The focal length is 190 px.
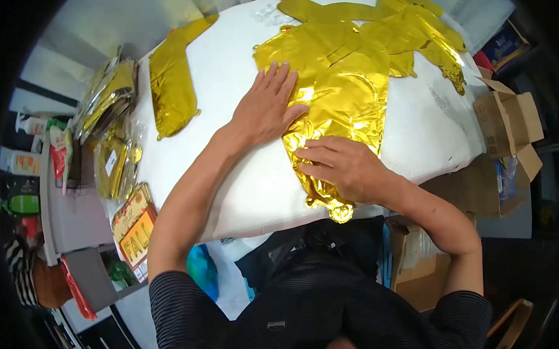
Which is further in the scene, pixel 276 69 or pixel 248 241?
pixel 248 241

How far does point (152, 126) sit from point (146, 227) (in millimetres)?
233

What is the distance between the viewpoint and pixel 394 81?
305 millimetres

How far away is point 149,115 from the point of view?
1.236 ft

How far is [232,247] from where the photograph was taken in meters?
0.509

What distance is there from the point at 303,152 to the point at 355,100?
0.147m

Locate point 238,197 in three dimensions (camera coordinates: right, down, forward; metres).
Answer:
(-0.073, 0.041, 0.327)

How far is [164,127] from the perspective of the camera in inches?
14.32

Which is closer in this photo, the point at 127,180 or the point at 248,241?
the point at 127,180

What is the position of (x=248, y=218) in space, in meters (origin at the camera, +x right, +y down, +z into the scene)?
(-0.054, 0.077, 0.324)

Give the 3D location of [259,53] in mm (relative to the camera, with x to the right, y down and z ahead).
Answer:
(-46, -260, 345)

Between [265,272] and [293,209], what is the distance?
26.2 centimetres

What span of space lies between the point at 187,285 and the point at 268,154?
0.248 meters

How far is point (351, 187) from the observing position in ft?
0.809

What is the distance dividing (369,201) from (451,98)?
36.3cm

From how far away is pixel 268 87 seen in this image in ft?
1.058

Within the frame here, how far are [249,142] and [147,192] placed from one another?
0.895ft

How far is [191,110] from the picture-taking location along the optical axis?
353mm

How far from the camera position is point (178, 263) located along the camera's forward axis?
238mm

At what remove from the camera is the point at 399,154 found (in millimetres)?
296
